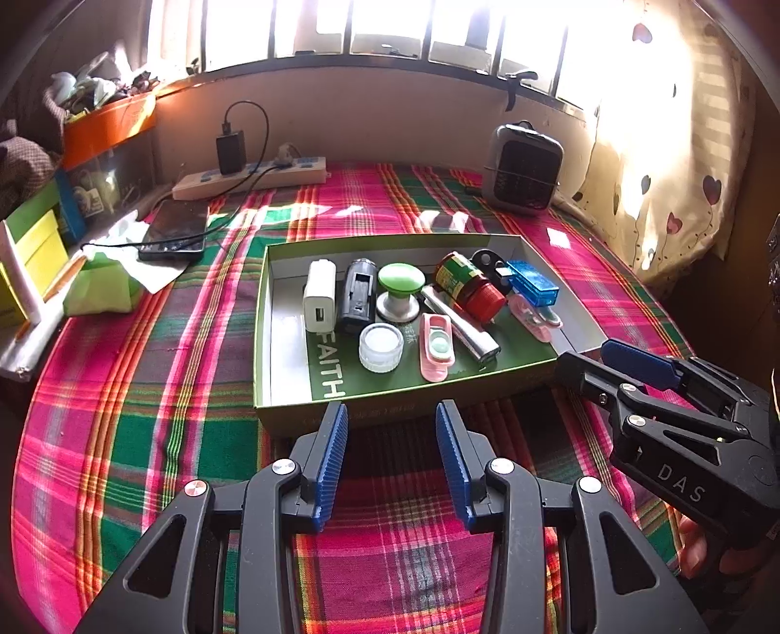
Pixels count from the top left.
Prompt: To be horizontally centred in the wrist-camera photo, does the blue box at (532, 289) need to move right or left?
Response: left

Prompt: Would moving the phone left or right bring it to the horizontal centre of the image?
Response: right

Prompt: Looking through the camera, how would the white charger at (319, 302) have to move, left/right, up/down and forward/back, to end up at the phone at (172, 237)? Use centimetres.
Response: left 18.7, up 8.2, forward 6.1

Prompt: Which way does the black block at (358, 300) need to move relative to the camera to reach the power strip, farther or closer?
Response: farther

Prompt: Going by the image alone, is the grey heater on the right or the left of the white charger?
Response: right

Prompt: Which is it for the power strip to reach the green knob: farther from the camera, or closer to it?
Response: closer

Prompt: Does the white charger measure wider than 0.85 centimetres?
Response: yep

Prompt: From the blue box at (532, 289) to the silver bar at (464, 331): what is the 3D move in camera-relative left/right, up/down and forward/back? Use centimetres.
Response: left 5.9, down 3.3, back 0.8

